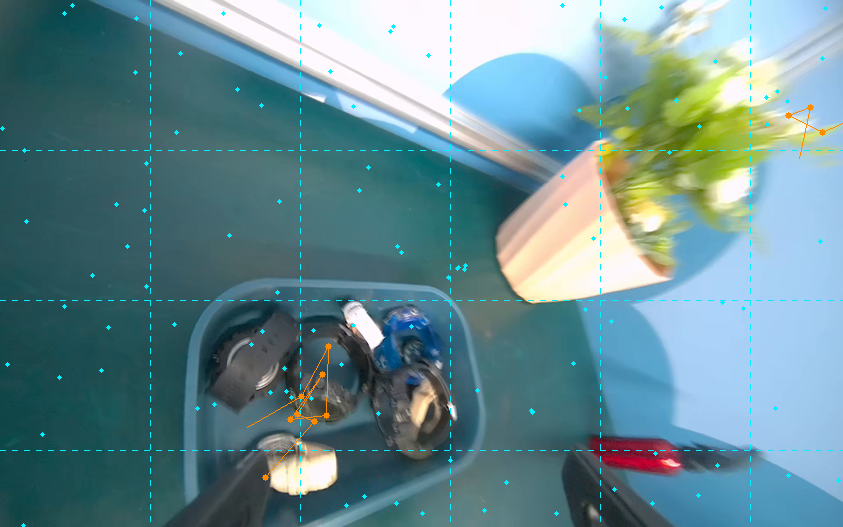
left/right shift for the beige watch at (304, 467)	7.7 cm left
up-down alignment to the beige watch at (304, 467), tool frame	11.1 cm down
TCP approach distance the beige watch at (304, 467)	6.2 cm
